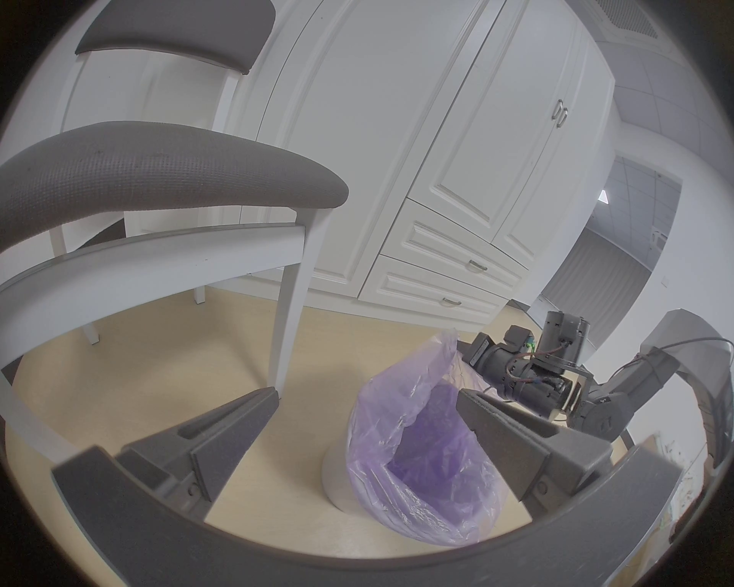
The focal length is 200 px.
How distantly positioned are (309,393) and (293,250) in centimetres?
37.5

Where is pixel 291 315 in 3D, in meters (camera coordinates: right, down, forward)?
(-0.096, 0.028, 0.245)

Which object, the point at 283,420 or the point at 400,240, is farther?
the point at 400,240

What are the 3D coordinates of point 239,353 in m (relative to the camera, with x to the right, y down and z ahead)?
(-0.310, 0.147, 0.426)

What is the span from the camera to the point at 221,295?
541mm

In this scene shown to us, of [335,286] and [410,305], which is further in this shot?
[410,305]

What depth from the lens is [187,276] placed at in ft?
0.34

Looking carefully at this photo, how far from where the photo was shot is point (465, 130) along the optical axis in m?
0.40

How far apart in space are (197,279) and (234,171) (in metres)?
0.08

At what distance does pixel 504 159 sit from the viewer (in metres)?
0.47

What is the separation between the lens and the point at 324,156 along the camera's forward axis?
0.40 m

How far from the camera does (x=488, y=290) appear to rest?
811 mm

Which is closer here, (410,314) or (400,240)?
(400,240)

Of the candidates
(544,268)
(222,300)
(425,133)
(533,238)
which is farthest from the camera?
(544,268)

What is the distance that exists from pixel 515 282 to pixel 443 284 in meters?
0.45

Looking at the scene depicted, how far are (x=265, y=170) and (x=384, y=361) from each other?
604 mm

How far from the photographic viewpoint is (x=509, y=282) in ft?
2.66

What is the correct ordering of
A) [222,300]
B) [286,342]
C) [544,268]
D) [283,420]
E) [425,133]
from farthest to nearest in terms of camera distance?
[544,268] → [222,300] → [425,133] → [283,420] → [286,342]

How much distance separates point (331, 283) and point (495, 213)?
2.022 ft

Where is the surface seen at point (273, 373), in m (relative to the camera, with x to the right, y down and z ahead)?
(-0.162, 0.141, 0.315)

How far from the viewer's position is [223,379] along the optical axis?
35.9 centimetres

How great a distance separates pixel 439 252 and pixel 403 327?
34.3 cm

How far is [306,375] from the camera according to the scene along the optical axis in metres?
0.47
